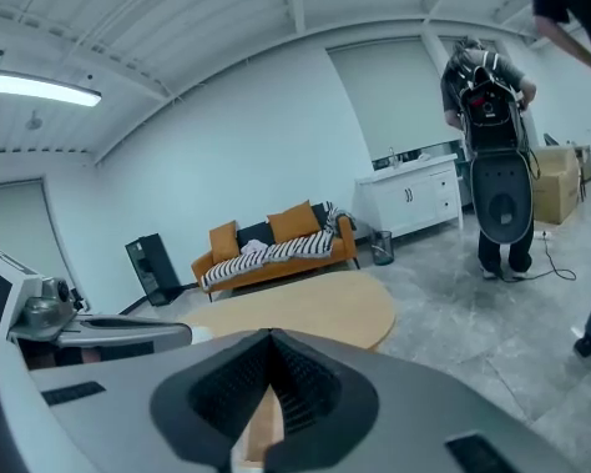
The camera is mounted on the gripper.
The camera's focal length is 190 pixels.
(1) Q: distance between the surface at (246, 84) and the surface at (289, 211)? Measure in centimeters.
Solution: 174.2
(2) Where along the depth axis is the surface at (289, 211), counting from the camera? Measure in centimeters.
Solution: 214.4
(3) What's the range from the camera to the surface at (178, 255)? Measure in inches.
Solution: 98.9
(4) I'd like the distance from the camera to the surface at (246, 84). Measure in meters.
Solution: 1.957
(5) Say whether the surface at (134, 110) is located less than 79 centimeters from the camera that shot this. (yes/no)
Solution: no
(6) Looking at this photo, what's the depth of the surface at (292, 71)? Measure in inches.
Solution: 75.5
